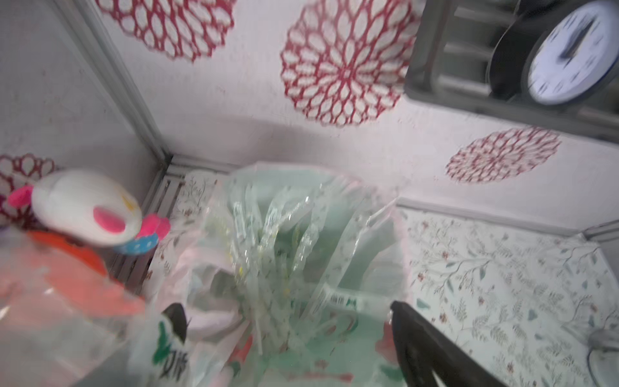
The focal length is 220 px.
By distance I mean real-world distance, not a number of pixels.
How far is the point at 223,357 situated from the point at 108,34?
0.410m

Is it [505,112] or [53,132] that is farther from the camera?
[53,132]

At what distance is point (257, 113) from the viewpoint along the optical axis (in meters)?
0.390

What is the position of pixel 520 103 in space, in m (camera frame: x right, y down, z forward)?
(0.195, -0.071, 0.187)

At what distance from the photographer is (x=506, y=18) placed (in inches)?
7.66

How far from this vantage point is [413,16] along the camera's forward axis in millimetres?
249

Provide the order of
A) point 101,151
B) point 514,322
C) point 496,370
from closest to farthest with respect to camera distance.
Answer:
point 101,151, point 496,370, point 514,322

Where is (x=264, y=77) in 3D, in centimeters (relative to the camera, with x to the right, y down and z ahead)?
(-4.5, -16.3, 33.0)

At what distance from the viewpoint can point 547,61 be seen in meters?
0.171

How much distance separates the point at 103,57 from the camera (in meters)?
0.318

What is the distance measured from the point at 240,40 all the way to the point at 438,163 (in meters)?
0.422

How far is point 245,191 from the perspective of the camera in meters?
0.241

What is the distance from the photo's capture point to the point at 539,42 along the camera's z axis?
16.7 cm

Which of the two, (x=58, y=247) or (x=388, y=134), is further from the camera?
(x=388, y=134)

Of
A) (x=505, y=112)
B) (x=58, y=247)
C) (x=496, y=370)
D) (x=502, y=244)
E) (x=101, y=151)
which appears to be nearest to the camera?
(x=505, y=112)

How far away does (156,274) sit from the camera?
42.4cm

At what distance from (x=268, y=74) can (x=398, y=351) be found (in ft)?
1.106

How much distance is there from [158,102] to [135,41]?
0.344 ft

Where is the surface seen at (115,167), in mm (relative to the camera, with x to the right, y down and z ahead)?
(-348, -44, 423)

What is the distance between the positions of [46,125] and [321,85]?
38.4cm

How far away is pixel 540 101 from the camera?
7.24 inches

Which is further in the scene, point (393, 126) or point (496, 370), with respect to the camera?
point (496, 370)

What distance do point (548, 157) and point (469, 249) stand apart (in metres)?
0.230
